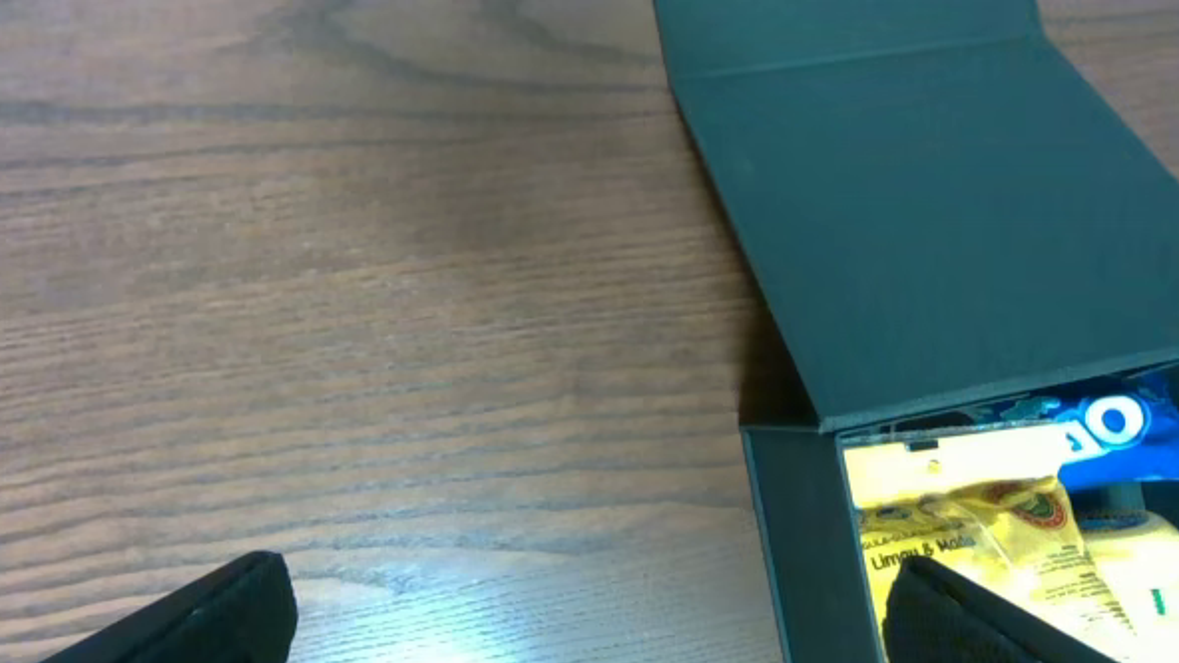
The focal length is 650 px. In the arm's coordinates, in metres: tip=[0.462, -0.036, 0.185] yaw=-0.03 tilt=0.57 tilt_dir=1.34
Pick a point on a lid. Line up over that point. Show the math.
Lid: at (980, 239)
Spot straight below the gripper: (525, 480)
Offset right in the picture ≈ 0.175 m
Offset up in the picture ≈ 0.099 m
Picture right, in the arm's axes = (cos(yaw), sin(yaw)) = (cos(-0.03), sin(-0.03)) = (1.000, -0.030)
Picture up, in the arm's axes = (-sin(yaw), cos(yaw)) = (0.030, 1.000)
Move = offset right · picture right + offset up · picture up = 0.175 · (1.000, -0.030) + 0.099 · (0.030, 1.000) = (0.178, 0.094) m
Goal = tip + move = (0.462, -0.036) + (0.178, 0.094) = (0.640, 0.058) m
Distance to move = √(0.178² + 0.094²) = 0.201 m
Lined up already (within 0.02 m)? 0.201 ≥ 0.02, so no
